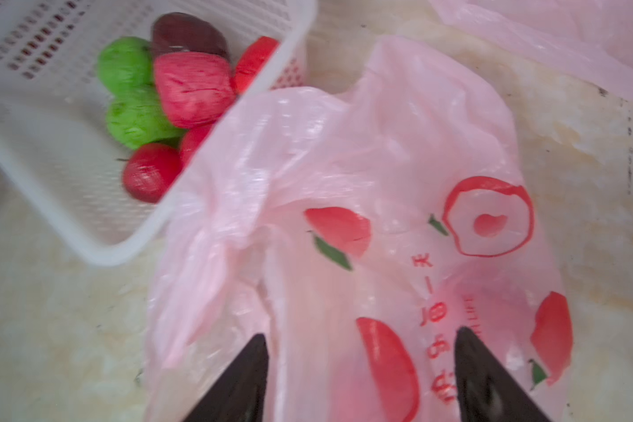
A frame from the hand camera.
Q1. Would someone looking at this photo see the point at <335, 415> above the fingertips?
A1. No.

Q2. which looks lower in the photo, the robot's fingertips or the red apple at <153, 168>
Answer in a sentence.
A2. The robot's fingertips are lower in the photo.

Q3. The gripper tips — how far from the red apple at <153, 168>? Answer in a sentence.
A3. The gap between the jaw tips and the red apple at <153, 168> is about 27 centimeters.

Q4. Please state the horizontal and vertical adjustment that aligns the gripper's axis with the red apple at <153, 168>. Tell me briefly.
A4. It's 19 centimeters to the left and 2 centimeters down.

